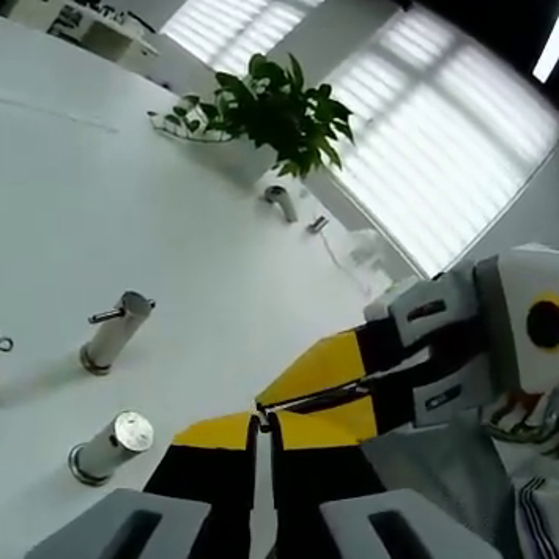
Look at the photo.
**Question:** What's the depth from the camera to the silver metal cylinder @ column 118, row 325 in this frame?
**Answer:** Estimated at 18.1 centimeters.

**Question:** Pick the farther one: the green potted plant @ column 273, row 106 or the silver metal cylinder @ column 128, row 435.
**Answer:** The green potted plant, by depth.

